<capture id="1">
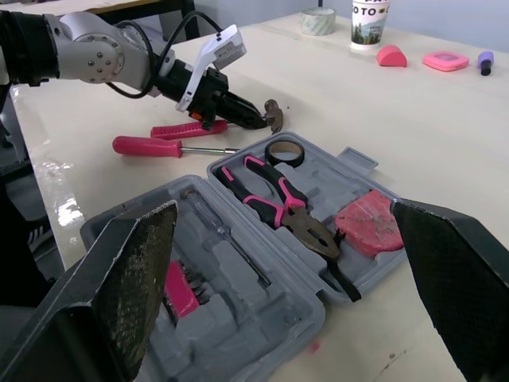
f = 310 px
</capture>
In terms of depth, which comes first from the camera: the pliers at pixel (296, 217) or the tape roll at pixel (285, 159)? Of the pliers at pixel (296, 217) and the tape roll at pixel (285, 159), the shallower in depth is the pliers.
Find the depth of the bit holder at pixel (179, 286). In this image, the depth of the bit holder at pixel (179, 286) is roughly 22.6 centimeters.
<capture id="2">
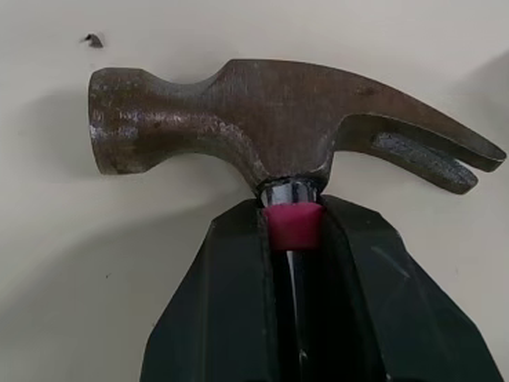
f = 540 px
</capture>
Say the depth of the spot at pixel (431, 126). Seen from the camera, the spot at pixel (431, 126) lies at a depth of 10.0 centimeters.
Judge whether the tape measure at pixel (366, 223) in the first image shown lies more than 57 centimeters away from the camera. no
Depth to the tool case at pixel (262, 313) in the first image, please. The range from the camera to the tool case at pixel (262, 313) in the first image is 21.2 centimeters.
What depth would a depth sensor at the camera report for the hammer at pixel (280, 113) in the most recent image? The hammer at pixel (280, 113) in the most recent image sits 9.7 centimeters from the camera.
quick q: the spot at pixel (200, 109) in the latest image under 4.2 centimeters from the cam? no
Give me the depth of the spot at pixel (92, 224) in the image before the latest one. The z-distance from the camera to the spot at pixel (92, 224) in the image before the latest one is 27.4 centimeters.
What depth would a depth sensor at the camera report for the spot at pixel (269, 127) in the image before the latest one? From the lens, the spot at pixel (269, 127) in the image before the latest one is about 42.7 centimeters away.
